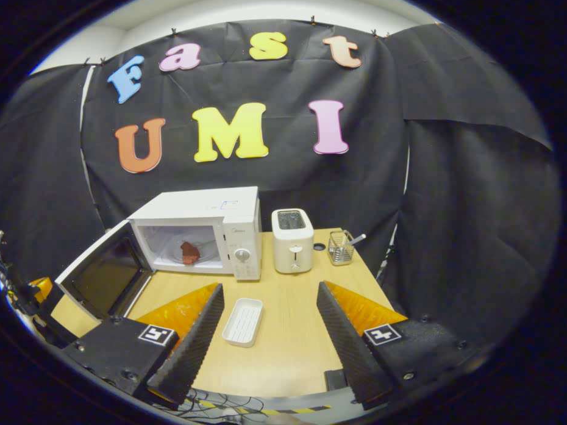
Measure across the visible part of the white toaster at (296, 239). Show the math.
Real size ≈ 11.6 cm
Edge pixels: (274, 241), (313, 239)
Size in the image = √((313 − 274)² + (241 − 239)²) = 39 px
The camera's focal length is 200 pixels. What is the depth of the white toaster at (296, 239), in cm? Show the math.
Distance from the camera = focal length × real size / size in the image = 200 × 11.6 / 39 = 59.5 cm
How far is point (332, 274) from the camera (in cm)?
57.1
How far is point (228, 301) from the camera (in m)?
0.490
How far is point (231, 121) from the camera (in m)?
0.828
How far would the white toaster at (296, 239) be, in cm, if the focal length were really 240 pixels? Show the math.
Distance from the camera = focal length × real size / size in the image = 240 × 11.6 / 39 = 71.4 cm
